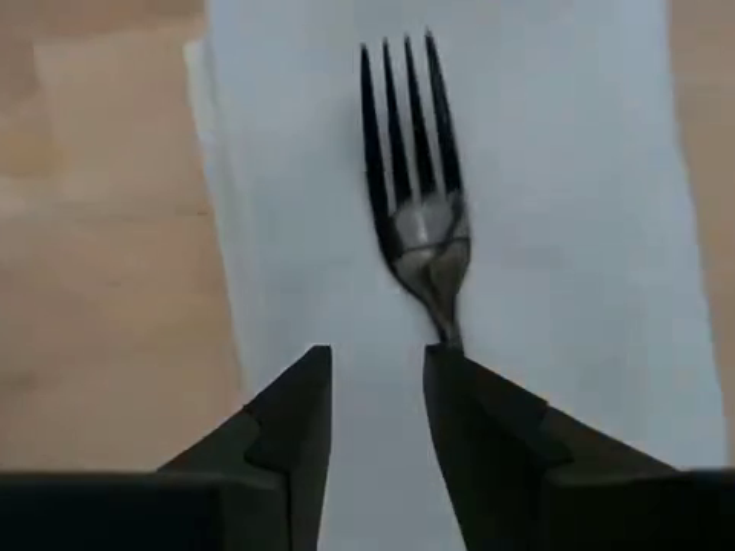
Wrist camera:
Can you tell how far point <273, 153> is from the camera, in millimeters? Digits only. -> 129
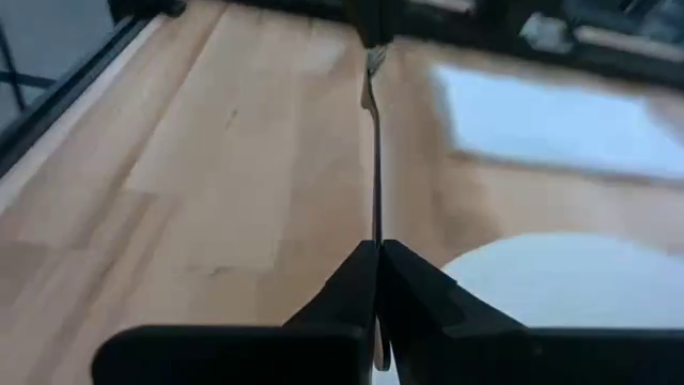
Can you tell how far point <332, 103> is from the camera, in millimeters? Digits only. -> 272
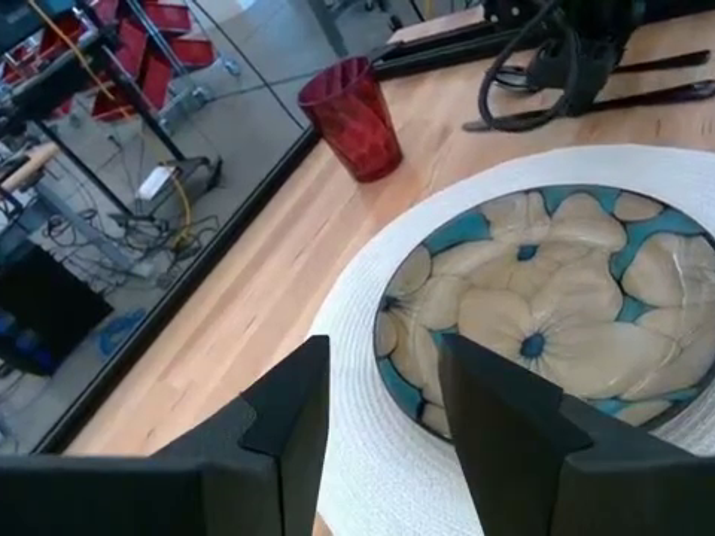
Can you tell how far point <489, 297> is from the camera, in millimeters? Digits only. -> 350
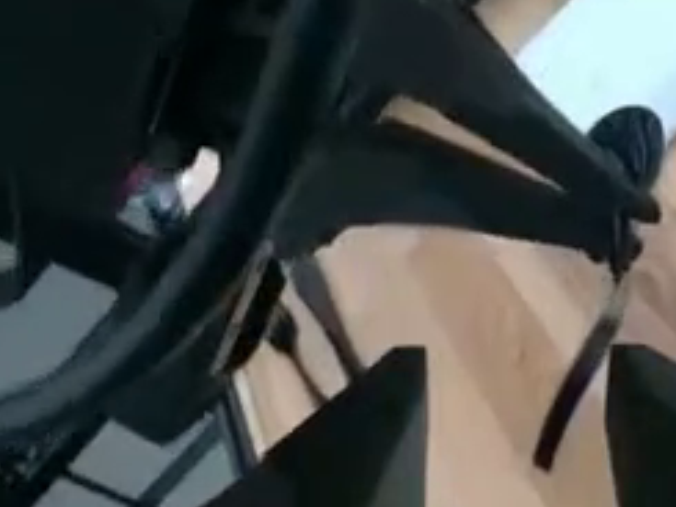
Can you tell how far point <652, 356> is from the camera, in millimeters? Digits only. -> 98
